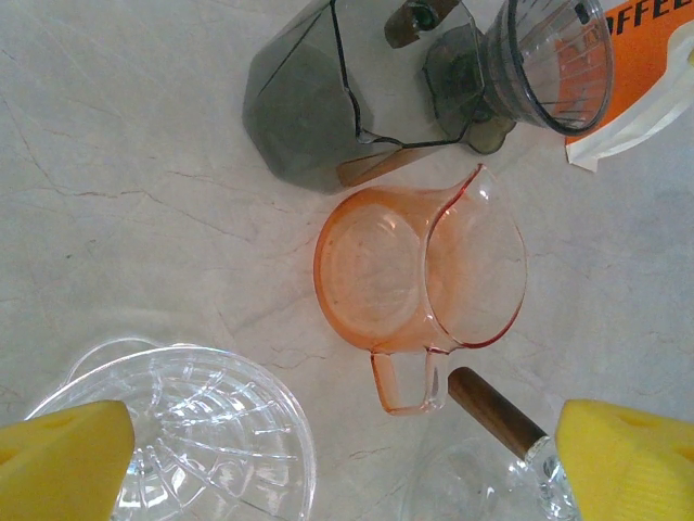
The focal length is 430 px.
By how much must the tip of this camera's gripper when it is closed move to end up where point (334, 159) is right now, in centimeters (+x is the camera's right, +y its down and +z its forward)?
(-0.4, -8.3, 10.5)

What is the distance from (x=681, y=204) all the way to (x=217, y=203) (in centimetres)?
56.3

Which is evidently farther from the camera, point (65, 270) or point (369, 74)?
point (369, 74)

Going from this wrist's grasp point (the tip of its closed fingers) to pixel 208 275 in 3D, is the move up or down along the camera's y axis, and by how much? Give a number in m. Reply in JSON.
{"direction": "up", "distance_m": 0.028}

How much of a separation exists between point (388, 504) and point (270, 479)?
90 mm

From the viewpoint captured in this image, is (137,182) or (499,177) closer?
(137,182)

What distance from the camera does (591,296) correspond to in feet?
1.345

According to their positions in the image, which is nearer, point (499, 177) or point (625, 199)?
point (499, 177)

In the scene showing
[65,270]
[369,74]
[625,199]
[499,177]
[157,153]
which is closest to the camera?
[65,270]

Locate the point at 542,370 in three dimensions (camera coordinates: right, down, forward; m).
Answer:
(0.176, 0.095, 0.369)

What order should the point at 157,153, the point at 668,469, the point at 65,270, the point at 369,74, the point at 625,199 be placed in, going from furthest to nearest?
1. the point at 625,199
2. the point at 369,74
3. the point at 157,153
4. the point at 65,270
5. the point at 668,469

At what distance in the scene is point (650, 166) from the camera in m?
0.476

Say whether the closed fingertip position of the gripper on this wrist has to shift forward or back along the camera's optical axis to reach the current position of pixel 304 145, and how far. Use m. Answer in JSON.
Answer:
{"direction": "forward", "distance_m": 0.110}

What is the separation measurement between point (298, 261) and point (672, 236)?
1.606 ft

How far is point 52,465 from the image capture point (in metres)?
0.069

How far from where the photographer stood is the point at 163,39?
0.707 feet

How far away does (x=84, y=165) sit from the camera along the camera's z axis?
19.7 cm

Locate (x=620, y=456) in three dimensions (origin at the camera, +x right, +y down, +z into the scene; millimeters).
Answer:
(49, 34, 73)

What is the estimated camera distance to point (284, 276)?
24.7 cm

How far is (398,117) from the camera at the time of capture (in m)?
0.292

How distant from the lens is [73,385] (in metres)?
0.192

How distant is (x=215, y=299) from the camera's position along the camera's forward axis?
8.91 inches

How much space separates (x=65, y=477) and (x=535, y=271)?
0.365 meters

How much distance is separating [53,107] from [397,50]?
0.211 m

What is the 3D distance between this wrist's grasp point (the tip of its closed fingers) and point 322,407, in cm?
17.4

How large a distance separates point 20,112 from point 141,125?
4.9 cm

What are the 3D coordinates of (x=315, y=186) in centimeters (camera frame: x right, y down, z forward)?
(-1.5, -4.5, 25.1)
